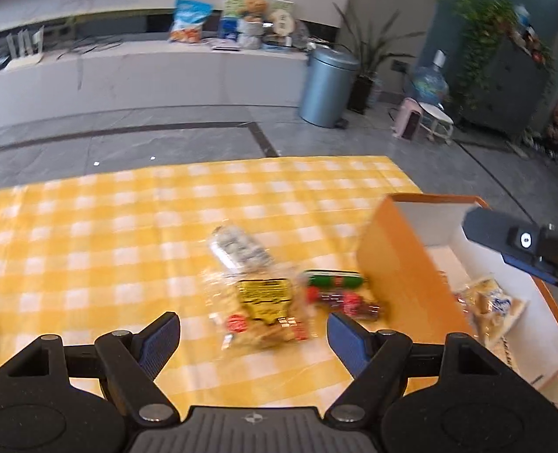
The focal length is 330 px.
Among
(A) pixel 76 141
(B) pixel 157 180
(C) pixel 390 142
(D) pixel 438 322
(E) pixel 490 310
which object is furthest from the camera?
(C) pixel 390 142

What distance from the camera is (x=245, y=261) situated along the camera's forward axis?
0.368 meters

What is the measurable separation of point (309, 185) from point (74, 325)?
401 mm

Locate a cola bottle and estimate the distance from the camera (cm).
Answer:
(344, 300), 35.2 cm

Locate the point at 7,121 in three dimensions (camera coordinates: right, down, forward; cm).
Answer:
(-128.5, -53.0, 111.3)

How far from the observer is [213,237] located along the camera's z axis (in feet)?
1.262

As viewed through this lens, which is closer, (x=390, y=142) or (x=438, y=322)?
(x=438, y=322)

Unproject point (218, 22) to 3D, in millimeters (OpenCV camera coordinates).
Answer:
(-297, -1090, 1480)

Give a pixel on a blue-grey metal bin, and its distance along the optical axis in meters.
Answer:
(326,86), 1.527 meters

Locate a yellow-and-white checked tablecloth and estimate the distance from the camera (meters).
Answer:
[76,228], 0.364 meters

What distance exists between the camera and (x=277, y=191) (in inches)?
19.71

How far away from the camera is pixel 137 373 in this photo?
0.228 feet

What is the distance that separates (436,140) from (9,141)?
244.1 cm

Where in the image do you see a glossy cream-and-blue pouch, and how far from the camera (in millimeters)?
(492, 302), 372 millimeters

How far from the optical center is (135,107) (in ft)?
4.630

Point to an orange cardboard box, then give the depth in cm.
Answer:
[405,272], 34.3 cm

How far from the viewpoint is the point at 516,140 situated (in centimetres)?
260.4

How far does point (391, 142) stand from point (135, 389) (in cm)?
188.6

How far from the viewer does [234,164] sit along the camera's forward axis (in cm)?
53.1

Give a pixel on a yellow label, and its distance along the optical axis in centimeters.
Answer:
(263, 309), 31.1 centimeters

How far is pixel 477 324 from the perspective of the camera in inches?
13.69

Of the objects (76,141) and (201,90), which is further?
(201,90)

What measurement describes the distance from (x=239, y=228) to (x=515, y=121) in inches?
126.85
